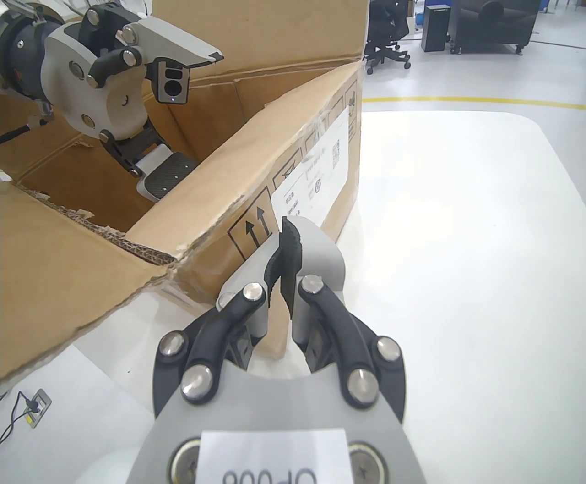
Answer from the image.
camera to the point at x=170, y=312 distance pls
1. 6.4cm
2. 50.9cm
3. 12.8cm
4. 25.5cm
4. 25.5cm
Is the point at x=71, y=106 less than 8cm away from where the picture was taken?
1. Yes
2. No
2. No
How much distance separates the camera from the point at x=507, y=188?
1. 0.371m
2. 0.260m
2. 0.260m
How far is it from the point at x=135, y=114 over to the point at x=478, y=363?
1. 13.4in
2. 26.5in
1. 13.4in
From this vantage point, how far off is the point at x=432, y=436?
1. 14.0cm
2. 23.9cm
1. 14.0cm
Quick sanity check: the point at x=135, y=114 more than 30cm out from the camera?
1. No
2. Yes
1. No
